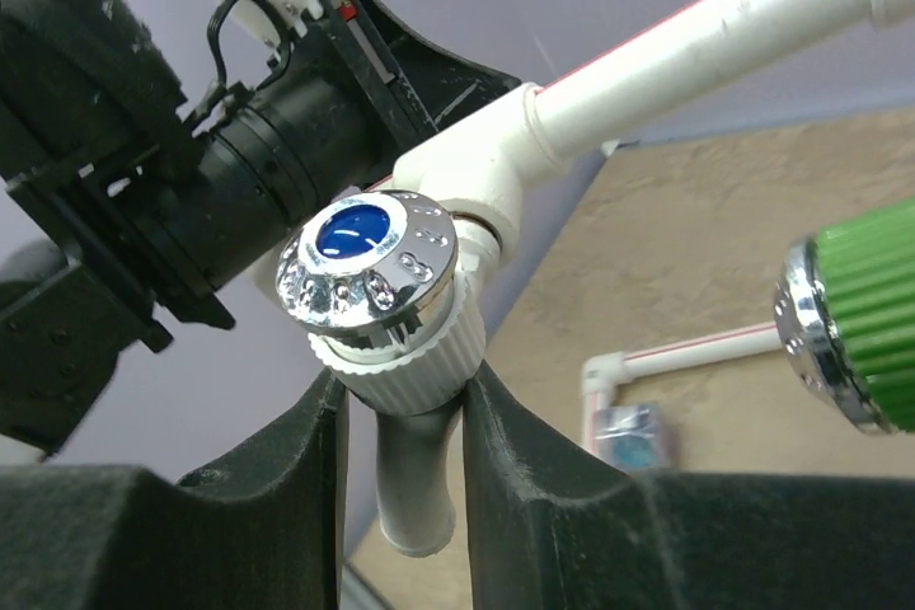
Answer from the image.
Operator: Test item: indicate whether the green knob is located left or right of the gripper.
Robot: right
